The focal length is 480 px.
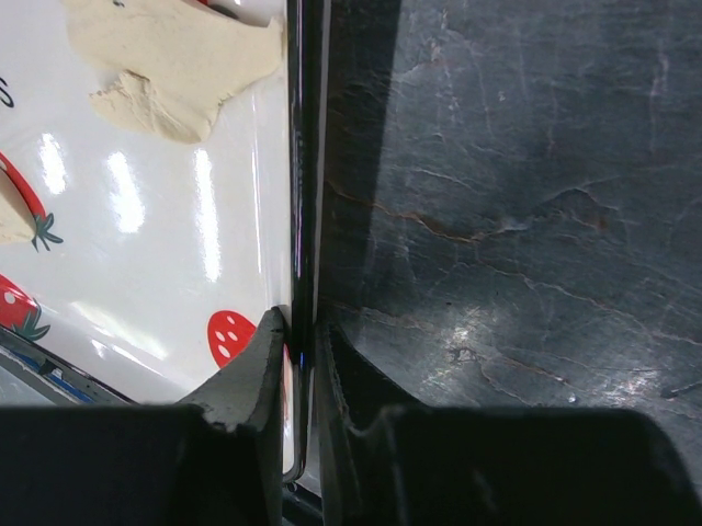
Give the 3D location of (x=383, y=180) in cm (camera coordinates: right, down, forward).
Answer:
(0.7, -1.9, 11.1)

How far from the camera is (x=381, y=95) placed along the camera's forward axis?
9.9 centimetres

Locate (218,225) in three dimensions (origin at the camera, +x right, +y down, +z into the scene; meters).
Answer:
(-0.040, -0.012, 0.141)

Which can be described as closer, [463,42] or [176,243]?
[463,42]

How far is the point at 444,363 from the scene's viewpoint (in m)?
0.139

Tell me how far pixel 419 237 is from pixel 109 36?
0.286ft

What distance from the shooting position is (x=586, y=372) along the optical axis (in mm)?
120

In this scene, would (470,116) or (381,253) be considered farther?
(381,253)

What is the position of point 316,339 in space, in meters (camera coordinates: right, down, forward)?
(-0.008, 0.018, 0.113)

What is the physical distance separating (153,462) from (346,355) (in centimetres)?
7.4

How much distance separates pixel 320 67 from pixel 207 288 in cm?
9.4

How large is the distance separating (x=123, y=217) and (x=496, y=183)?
0.412ft

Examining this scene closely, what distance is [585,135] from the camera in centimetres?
8.8

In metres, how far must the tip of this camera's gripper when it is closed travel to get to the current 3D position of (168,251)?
0.055

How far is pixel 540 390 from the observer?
13.0 cm

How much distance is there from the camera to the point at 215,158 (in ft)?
0.410

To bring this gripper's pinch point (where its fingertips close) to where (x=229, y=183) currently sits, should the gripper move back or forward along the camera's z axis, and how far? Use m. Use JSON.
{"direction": "back", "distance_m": 0.020}

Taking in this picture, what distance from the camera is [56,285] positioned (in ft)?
0.715

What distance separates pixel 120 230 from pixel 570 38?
15.0 centimetres

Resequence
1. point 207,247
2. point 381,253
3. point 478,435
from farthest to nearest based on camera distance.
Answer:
point 207,247 > point 381,253 > point 478,435

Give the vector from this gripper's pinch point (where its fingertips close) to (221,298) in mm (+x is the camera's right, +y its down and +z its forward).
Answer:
(-31, -5, 16)

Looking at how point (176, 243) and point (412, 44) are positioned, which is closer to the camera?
point (412, 44)

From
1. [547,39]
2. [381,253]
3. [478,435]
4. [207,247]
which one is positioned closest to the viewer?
[478,435]

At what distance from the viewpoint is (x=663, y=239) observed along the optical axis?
93mm

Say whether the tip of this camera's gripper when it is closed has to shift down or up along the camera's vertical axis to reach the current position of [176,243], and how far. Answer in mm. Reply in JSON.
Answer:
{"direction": "up", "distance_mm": 24}

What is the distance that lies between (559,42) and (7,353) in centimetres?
40.5

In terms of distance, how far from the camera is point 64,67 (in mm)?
129
